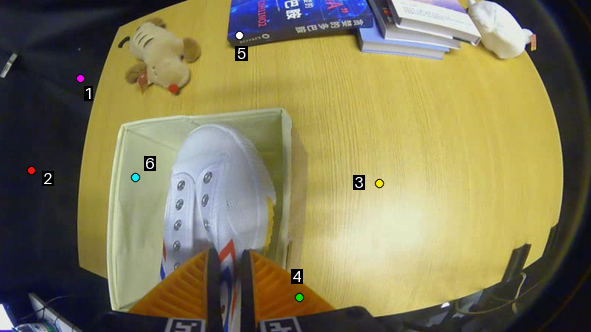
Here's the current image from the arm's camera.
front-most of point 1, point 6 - point 6
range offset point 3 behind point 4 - 25.5 centimetres
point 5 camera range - 38.6 centimetres
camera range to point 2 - 47.4 centimetres
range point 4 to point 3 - 28.4 centimetres
